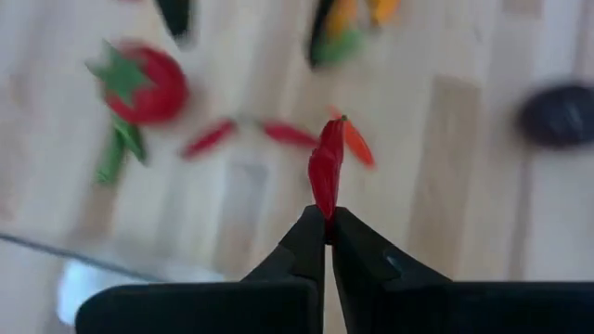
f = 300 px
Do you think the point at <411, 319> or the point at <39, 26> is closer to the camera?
point at <411, 319>
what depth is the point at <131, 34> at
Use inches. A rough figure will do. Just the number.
11
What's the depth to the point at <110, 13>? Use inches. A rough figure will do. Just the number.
11
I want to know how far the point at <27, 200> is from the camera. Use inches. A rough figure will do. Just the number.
11
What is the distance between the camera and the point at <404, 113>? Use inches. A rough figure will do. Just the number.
11
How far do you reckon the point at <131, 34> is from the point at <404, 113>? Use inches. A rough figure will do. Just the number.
11
